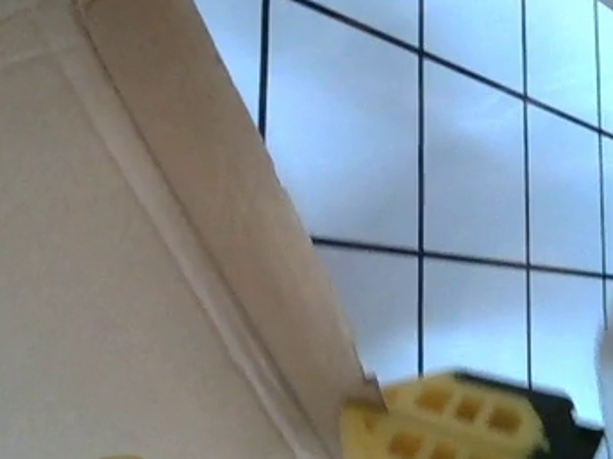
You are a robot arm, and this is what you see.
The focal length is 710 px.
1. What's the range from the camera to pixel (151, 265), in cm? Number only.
23.7
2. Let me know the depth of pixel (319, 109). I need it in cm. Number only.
29.7
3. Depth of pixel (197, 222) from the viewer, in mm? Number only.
245
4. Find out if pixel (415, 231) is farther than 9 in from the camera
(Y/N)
Y
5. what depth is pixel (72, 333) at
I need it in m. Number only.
0.216
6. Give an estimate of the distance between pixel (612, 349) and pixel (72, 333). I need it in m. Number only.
0.153
